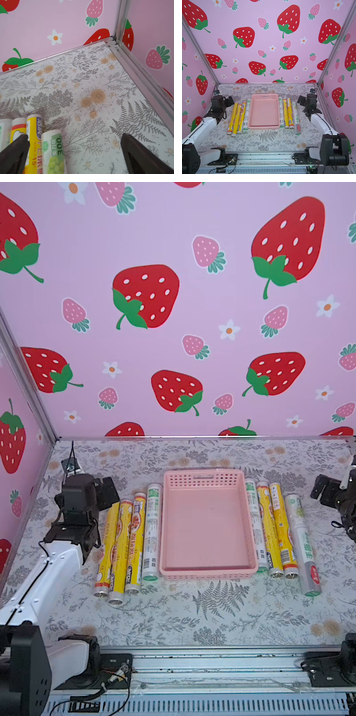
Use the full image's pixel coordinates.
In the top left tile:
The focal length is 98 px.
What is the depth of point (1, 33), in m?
0.35
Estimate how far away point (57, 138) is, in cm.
22.2
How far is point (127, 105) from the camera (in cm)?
26.9
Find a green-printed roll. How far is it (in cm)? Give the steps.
Pixel: (53, 147)
Endpoints: (42, 152), (63, 151)
Size in pixels = √((63 - 42)² + (152 - 151)²) = 21 px
True size ≈ 4.6 cm
Depth = focal length · true size / size in pixels = 98 · 4.6 / 21 = 21.5 cm
